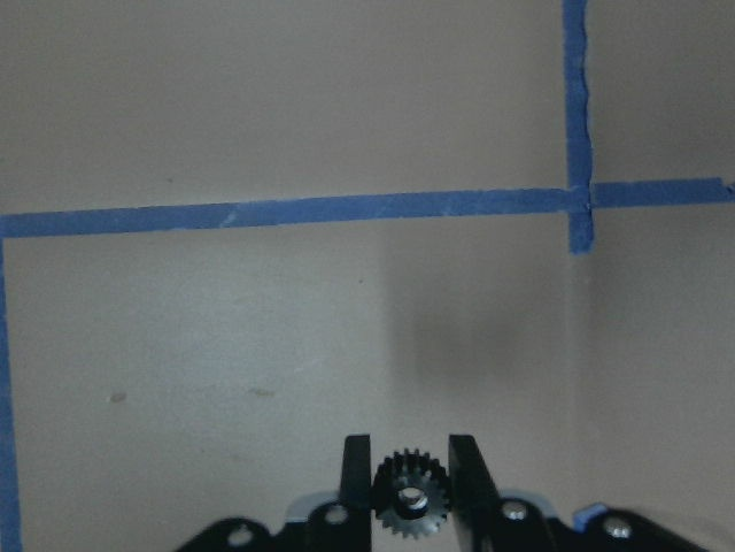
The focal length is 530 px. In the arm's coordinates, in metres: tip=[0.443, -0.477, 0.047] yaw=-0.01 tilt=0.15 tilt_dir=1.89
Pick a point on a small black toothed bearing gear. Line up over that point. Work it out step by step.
Small black toothed bearing gear: pixel (411, 493)
Where the gripper would land: (409, 468)
Gap right in the picture: about 0.001 m
Gap up in the picture: about -0.003 m
Picture right, in the arm's axes = (cos(yaw), sin(yaw)) = (cos(-0.01), sin(-0.01)) = (1.000, -0.010)
Picture up, in the arm's axes = (-sin(yaw), cos(yaw)) = (0.010, 1.000)
Move = gap right * picture right + gap up * picture up = 0.001 * (1.000, -0.010) + (-0.003) * (0.010, 1.000) = (0.001, -0.003) m
Target = tip + move = (0.443, -0.477) + (0.001, -0.003) = (0.444, -0.480) m
Length of the move = sqrt(0.001^2 + (-0.003)^2) = 0.003 m
Lined up already (within 0.02 m)? 0.003 < 0.02, so yes
